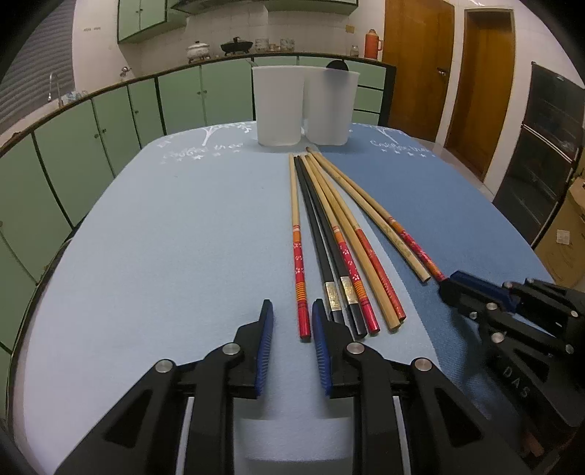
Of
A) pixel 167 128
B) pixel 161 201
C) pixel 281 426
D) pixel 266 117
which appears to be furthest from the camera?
pixel 167 128

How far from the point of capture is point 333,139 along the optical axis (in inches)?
12.25

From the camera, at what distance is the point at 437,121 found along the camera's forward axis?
2004 mm

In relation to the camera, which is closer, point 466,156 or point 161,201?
point 161,201

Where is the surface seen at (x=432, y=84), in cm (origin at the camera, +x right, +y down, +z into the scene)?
(161.7, -189.0, 166.8)

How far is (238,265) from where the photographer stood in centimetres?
15.1

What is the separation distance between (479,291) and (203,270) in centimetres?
18.5

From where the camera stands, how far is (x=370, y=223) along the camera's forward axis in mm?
185

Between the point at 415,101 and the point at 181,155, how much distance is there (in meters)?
2.725

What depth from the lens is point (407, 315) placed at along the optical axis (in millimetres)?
124

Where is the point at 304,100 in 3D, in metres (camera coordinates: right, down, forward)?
(0.018, -0.210, 0.268)

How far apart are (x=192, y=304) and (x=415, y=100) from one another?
2.878m

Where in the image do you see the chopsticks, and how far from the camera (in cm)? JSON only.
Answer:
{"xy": [331, 234], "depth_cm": 16.8}

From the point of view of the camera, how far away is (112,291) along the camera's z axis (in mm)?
128

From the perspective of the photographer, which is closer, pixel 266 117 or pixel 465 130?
pixel 266 117

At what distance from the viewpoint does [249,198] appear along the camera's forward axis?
208mm

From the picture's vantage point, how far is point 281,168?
25.2 centimetres

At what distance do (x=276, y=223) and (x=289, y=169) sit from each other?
96mm
